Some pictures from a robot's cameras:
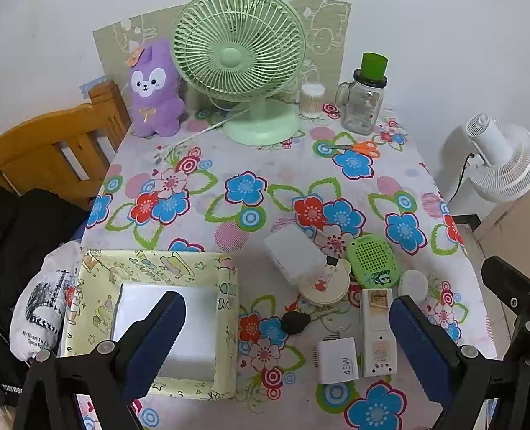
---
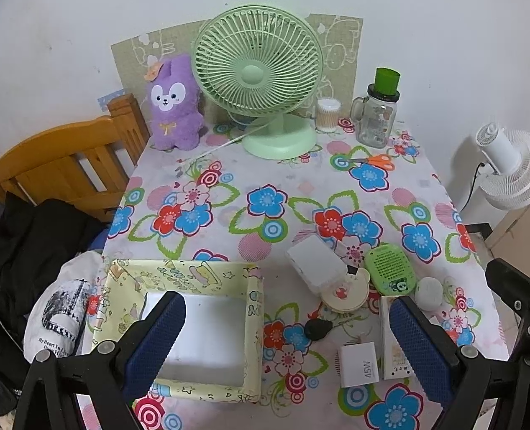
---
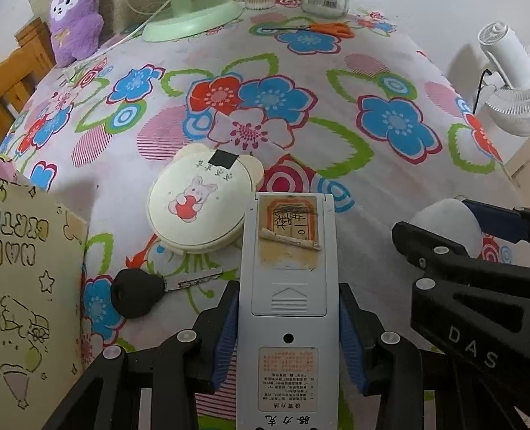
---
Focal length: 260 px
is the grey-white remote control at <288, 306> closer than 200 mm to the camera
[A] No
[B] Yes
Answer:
B
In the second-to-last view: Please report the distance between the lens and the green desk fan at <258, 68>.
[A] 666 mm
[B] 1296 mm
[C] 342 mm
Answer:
C
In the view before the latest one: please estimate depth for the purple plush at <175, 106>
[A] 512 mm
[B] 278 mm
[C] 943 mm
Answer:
A
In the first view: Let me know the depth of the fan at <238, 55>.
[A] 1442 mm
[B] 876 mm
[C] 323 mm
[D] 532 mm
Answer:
C
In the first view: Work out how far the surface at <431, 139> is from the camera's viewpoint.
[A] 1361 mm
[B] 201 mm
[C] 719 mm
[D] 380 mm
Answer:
C
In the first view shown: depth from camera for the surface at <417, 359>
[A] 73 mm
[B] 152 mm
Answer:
A
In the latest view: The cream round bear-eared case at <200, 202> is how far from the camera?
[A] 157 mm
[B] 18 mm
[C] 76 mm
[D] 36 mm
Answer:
A
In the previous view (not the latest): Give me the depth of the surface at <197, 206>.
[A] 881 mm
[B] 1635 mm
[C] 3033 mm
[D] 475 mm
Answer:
D
